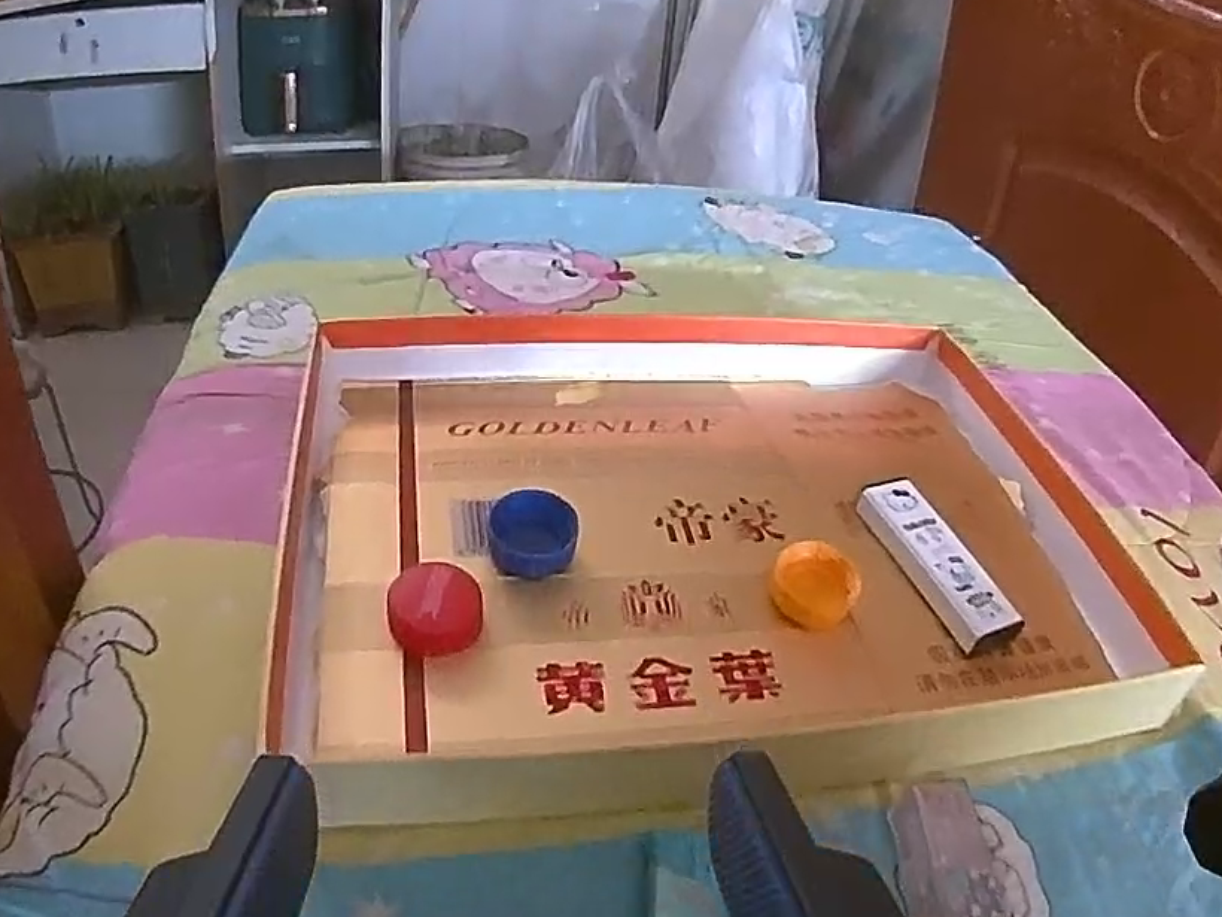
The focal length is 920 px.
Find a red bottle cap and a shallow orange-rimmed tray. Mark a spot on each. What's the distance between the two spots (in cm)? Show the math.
Red bottle cap: at (432, 601), depth ≈ 27.8 cm
Shallow orange-rimmed tray: at (696, 440), depth ≈ 37.4 cm
Offset across the image ≈ 11.6 cm
Depth offset = 37.4 − 27.8 = 9.6 cm
Total distance = √(offset across the image² + depth offset²) = √(11.6² + 9.6²) = 15.1 cm
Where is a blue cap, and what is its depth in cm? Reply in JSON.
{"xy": [531, 527], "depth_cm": 30.8}
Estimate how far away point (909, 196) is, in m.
1.453
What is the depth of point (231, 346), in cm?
43.0
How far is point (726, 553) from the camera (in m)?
0.317
